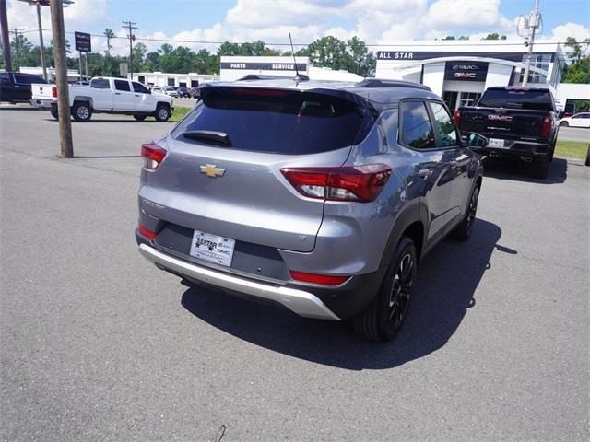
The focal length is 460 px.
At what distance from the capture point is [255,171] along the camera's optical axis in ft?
9.27

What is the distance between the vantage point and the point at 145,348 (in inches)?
125

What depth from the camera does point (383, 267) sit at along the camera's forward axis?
299cm

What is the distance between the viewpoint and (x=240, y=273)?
9.53 feet

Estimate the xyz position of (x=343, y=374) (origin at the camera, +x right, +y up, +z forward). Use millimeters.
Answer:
(318, -1010, 3025)

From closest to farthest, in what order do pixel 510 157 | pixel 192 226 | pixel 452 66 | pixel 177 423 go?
pixel 177 423
pixel 192 226
pixel 510 157
pixel 452 66

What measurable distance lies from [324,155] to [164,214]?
1241mm

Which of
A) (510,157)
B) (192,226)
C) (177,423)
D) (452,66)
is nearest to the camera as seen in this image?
(177,423)

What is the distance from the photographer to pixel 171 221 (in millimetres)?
3197

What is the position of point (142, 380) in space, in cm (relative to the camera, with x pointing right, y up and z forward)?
(-94, -98, 282)

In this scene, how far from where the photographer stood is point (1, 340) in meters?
3.18

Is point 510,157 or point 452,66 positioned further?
point 452,66

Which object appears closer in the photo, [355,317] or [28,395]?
[28,395]

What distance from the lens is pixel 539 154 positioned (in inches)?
381

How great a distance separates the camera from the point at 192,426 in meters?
2.46

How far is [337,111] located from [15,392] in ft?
8.39

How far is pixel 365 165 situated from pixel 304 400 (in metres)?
1.46

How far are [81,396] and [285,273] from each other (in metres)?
1.37

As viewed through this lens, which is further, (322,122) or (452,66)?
(452,66)

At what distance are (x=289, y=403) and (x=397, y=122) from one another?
6.90 feet

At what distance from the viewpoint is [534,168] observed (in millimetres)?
11047

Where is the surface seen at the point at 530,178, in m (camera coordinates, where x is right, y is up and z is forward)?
(5.68, 1.03, 11.09)

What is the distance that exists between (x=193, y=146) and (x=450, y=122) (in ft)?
9.95
